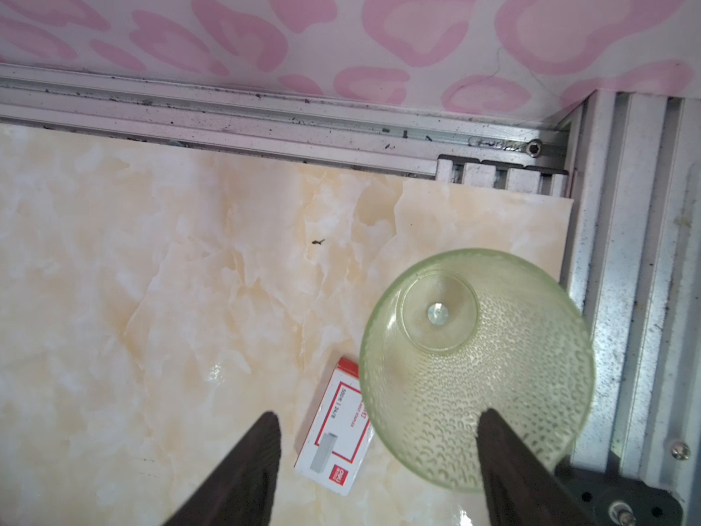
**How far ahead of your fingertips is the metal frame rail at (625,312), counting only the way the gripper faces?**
3.7 in more.

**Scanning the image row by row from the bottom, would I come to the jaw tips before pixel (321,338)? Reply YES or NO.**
YES.

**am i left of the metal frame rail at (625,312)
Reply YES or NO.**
YES

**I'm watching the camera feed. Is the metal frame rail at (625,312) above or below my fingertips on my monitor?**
The metal frame rail at (625,312) appears above the fingertips in the photo.

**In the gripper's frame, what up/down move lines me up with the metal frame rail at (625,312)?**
It's 1.0 in down.

